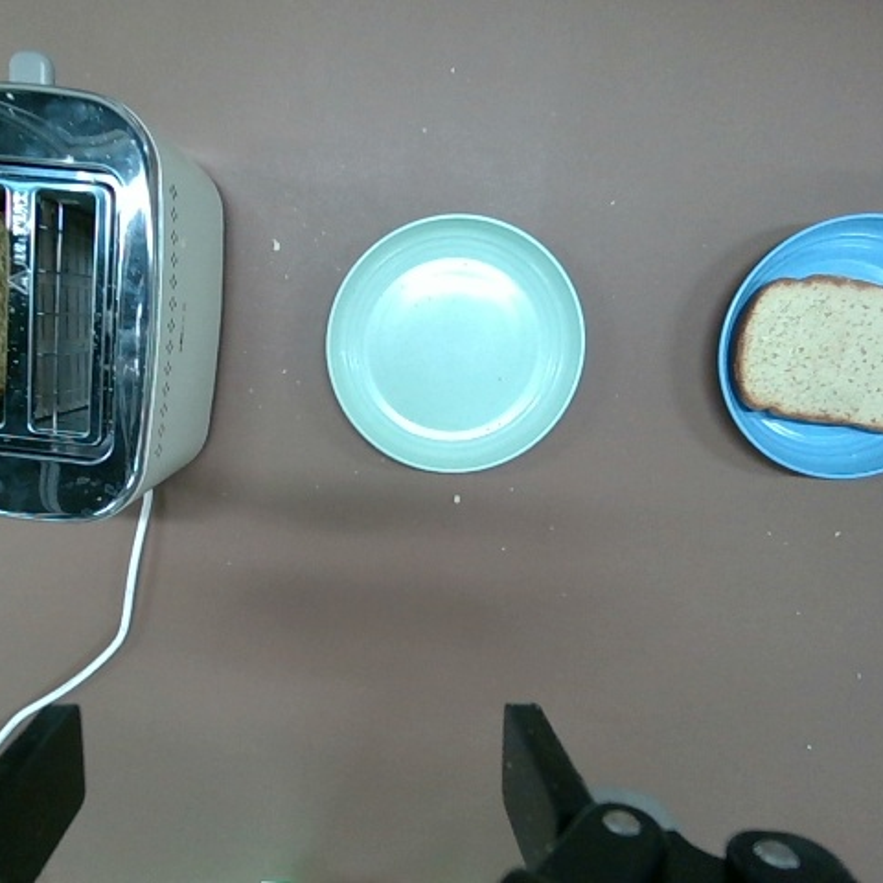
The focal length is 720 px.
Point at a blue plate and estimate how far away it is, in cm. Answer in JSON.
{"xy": [876, 249], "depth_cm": 53.4}
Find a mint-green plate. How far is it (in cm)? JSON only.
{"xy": [455, 330], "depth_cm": 56.4}
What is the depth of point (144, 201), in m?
0.395
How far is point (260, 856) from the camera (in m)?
0.665
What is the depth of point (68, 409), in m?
0.430
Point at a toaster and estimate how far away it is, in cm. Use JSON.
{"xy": [111, 216], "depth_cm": 39.4}
